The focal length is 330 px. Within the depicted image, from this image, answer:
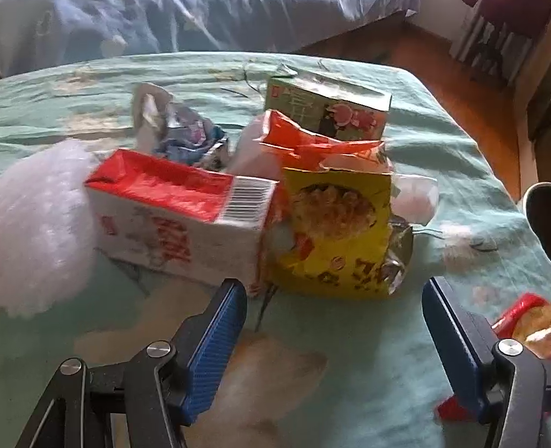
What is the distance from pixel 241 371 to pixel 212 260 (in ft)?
0.17

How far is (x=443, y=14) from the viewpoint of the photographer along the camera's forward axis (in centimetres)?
187.8

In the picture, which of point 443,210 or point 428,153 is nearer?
point 443,210

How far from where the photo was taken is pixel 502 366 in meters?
0.06

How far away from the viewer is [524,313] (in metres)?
0.13

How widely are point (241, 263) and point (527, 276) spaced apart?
0.624 ft

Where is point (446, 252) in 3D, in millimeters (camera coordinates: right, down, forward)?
(102, 19, 180)

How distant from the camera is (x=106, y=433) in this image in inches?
2.62

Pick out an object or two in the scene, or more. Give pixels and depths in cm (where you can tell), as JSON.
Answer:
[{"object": "white puff", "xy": [36, 222]}, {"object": "green box", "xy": [324, 104], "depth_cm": 20.8}, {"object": "yellow snack bag", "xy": [338, 233], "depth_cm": 13.5}]

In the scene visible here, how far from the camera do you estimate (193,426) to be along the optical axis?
0.12 metres

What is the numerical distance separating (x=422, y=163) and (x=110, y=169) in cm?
21.9

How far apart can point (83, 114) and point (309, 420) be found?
0.27 metres

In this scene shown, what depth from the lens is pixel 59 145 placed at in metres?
0.14

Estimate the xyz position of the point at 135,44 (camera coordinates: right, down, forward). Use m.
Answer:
(-0.205, -0.237, 0.379)

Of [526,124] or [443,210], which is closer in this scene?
[443,210]

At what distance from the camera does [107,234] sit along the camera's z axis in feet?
0.49

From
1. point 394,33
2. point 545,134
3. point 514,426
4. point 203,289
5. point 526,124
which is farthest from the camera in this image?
point 394,33

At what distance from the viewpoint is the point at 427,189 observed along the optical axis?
0.18 metres
